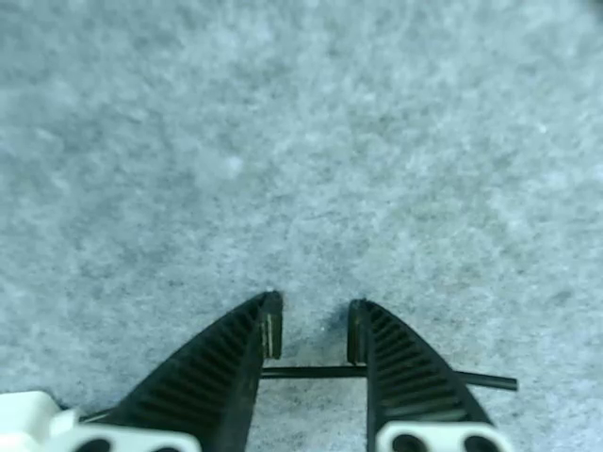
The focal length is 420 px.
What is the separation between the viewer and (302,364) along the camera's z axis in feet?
0.433

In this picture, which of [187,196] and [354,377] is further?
[354,377]

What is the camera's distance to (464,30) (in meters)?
0.082

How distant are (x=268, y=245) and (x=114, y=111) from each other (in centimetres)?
4.5

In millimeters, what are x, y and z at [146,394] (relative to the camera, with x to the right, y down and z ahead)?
(-32, 32, 82)

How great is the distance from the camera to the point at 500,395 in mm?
142

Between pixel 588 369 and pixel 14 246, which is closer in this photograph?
pixel 14 246

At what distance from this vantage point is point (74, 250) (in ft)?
0.346

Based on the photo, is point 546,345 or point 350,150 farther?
point 546,345

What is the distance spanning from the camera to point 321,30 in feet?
0.267

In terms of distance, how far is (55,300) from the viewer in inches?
4.48

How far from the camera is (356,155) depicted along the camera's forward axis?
9.5 cm

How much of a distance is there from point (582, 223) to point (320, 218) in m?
0.065

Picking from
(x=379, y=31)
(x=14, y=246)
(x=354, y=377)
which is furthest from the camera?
(x=354, y=377)

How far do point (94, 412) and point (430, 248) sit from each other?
12.1cm

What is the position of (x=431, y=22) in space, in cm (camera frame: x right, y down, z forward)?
(2.3, -3.9, 8.1)

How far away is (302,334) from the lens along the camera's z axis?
0.410ft

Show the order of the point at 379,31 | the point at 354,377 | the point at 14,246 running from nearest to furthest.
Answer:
1. the point at 379,31
2. the point at 14,246
3. the point at 354,377

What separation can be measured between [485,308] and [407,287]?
0.080 feet

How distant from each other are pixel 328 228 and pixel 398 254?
0.066ft

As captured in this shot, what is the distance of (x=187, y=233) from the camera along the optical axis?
104mm

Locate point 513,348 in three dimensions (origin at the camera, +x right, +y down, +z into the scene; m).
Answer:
(0.061, 0.037, 0.130)

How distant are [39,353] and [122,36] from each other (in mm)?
96
